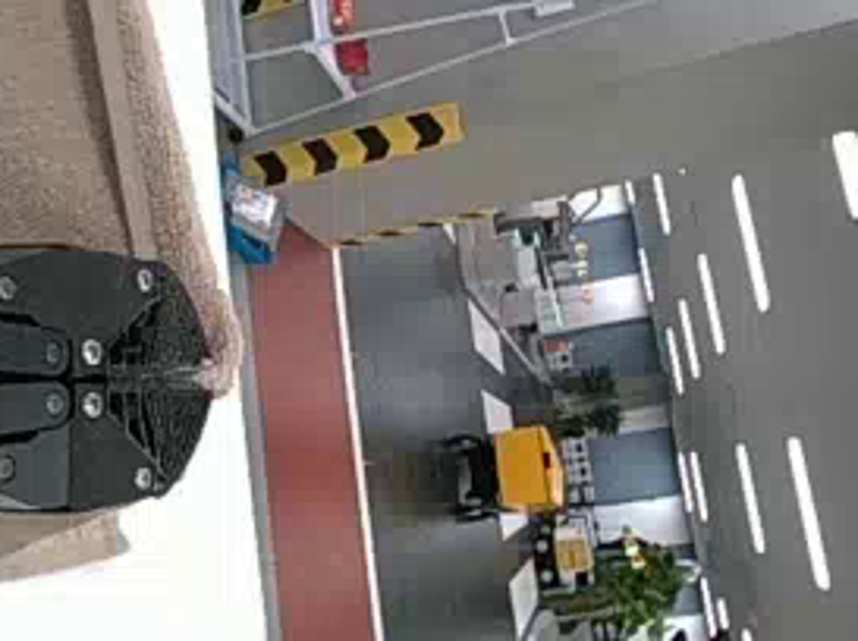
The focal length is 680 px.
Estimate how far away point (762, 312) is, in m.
6.240
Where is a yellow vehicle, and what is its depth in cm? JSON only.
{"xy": [510, 469], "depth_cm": 467.9}
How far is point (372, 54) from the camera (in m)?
2.303
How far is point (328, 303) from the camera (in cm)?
307.0
